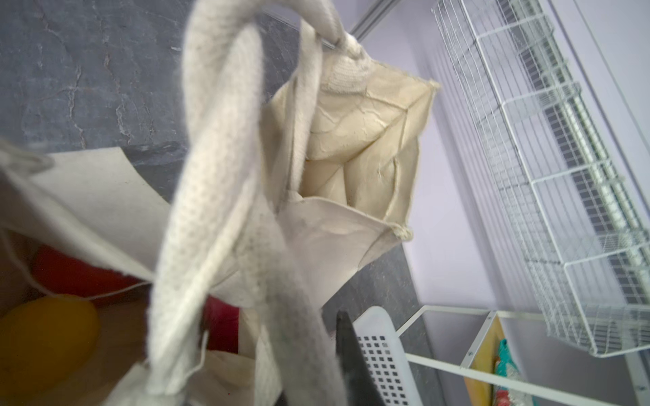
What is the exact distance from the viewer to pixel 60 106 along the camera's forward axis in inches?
10.05

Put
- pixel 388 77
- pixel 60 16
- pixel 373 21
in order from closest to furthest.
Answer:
1. pixel 388 77
2. pixel 60 16
3. pixel 373 21

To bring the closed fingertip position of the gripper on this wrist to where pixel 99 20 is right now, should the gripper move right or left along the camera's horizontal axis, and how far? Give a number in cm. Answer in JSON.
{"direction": "left", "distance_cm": 30.5}

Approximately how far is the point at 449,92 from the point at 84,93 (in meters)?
0.652

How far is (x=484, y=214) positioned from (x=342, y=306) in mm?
368

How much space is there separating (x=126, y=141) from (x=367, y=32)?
0.674 meters

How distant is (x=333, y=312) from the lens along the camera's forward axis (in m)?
0.412

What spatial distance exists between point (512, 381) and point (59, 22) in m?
0.716

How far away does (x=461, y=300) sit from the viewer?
55.0cm

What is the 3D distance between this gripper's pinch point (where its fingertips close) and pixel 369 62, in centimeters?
16.0

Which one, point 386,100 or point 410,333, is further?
point 410,333

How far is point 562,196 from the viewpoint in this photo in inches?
16.25

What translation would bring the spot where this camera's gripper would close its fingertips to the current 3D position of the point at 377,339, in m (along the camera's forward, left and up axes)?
(0.259, -0.078, -0.159)

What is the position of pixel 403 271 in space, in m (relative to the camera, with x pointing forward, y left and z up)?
(0.584, -0.192, -0.181)

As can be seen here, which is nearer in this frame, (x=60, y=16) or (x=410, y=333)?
(x=60, y=16)

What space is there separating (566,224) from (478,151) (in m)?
0.198

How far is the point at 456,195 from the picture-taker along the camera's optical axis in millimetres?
547

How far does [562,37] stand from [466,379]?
1.823ft

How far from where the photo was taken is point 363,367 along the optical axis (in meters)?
0.066

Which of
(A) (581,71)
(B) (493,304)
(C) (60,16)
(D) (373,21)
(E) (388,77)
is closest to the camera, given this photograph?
(E) (388,77)

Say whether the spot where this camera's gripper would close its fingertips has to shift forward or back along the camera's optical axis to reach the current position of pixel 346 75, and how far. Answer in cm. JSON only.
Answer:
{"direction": "forward", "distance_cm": 6.7}

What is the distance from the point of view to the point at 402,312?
1.753 ft

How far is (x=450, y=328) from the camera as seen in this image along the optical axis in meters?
0.555

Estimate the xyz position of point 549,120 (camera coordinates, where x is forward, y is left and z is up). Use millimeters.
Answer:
(413, -401, 128)

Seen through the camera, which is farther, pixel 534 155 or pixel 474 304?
pixel 474 304

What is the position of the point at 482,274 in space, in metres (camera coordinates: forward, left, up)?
(0.519, -0.350, -0.168)

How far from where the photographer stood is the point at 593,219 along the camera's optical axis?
38.5cm
